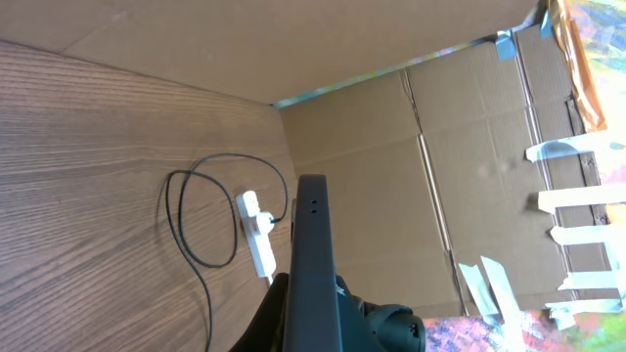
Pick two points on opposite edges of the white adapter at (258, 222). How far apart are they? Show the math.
Physical size ~ 20.7 cm
Edges: (249, 191), (272, 272)
Size in the image = sqrt((272 - 249)**2 + (272 - 191)**2) = 84 px
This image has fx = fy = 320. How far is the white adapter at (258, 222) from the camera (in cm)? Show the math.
Depth = focal length * physical size / size in the image = 320 * 20.7 / 84 = 78.9 cm
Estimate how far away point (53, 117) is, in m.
0.410
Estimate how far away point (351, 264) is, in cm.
110.6
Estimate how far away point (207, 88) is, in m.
0.744
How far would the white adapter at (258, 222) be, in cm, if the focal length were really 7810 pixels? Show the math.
Depth = focal length * physical size / size in the image = 7810 * 20.7 / 84 = 1924.6 cm
